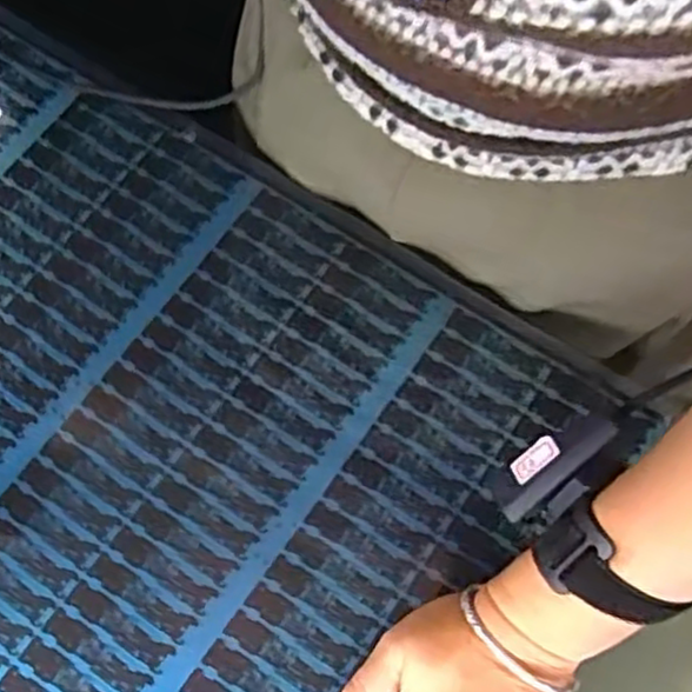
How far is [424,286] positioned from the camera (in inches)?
21.06

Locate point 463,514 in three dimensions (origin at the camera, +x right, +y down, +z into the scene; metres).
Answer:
(0.063, 0.098, 0.466)

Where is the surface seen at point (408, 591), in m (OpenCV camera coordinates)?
(0.033, 0.136, 0.439)

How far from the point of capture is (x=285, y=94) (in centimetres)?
49.2

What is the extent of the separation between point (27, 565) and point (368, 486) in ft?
0.65

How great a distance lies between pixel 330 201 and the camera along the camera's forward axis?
54.8 cm

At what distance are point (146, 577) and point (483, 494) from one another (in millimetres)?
197

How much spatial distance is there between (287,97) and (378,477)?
0.23m

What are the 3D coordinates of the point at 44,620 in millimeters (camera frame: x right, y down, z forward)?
(-161, 148, 393)

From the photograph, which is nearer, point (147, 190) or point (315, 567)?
point (315, 567)

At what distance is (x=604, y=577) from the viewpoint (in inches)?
14.05

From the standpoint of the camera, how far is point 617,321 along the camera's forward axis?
54.9 cm

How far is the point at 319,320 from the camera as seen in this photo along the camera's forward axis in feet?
1.67

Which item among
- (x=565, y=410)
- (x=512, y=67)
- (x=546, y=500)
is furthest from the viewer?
(x=565, y=410)

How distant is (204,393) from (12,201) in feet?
0.62

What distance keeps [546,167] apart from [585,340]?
0.18 m

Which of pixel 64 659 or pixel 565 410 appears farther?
pixel 565 410

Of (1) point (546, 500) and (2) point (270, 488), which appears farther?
(2) point (270, 488)

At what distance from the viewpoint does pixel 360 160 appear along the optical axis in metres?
0.47

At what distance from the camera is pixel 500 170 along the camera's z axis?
1.409 feet

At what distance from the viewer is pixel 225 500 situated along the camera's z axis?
0.44 m

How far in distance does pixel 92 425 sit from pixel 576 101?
0.948 ft

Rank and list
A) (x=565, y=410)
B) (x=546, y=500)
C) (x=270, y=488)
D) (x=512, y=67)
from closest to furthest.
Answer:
(x=512, y=67)
(x=546, y=500)
(x=270, y=488)
(x=565, y=410)
